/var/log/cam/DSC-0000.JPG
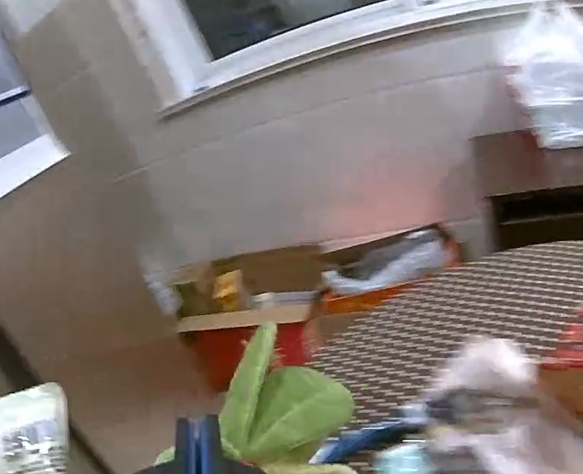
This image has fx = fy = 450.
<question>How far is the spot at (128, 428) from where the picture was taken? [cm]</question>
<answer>roughly 96.1 centimeters</answer>
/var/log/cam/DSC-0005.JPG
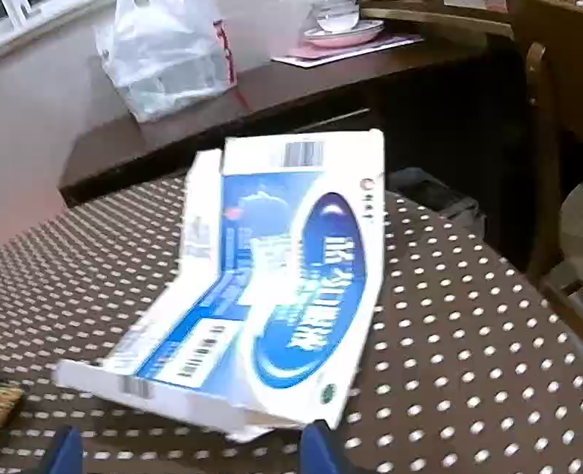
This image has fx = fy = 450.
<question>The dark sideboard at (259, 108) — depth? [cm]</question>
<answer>roughly 76.8 centimeters</answer>
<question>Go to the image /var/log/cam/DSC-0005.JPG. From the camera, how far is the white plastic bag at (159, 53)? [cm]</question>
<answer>roughly 84.0 centimeters</answer>
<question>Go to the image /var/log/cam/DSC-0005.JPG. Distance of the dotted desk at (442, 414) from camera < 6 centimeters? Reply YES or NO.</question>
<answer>NO</answer>
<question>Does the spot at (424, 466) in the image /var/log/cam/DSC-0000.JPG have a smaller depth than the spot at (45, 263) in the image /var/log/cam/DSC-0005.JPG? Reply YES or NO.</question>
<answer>YES</answer>
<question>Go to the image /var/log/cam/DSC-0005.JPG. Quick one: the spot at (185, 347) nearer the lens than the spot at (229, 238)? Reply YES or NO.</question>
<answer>YES</answer>
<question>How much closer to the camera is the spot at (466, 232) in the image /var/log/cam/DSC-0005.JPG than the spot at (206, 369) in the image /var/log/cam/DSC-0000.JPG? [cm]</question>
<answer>119.9 centimeters</answer>
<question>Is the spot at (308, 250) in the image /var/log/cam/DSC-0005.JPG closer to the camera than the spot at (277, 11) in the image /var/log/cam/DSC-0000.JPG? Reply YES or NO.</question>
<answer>YES</answer>
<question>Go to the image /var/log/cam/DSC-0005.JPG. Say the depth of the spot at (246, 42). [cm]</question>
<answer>roughly 109.1 centimeters</answer>
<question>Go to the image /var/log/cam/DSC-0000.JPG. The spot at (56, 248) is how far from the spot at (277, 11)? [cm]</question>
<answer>roughly 95.4 centimeters</answer>
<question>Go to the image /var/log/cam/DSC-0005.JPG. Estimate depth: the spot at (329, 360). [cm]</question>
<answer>roughly 17.3 centimeters</answer>
